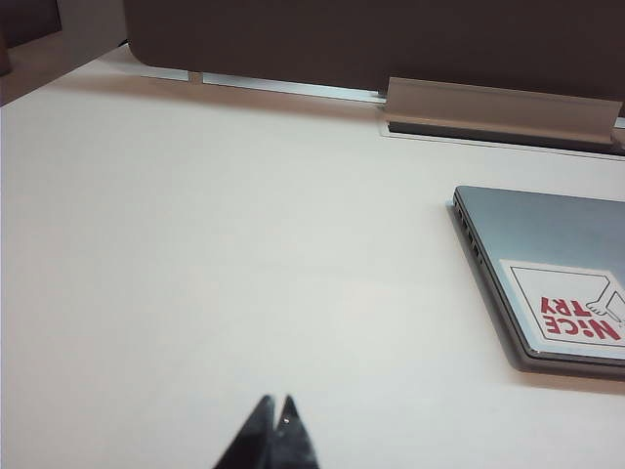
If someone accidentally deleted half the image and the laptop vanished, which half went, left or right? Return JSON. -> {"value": "right"}
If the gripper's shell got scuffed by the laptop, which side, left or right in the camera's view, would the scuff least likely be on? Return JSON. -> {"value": "left"}
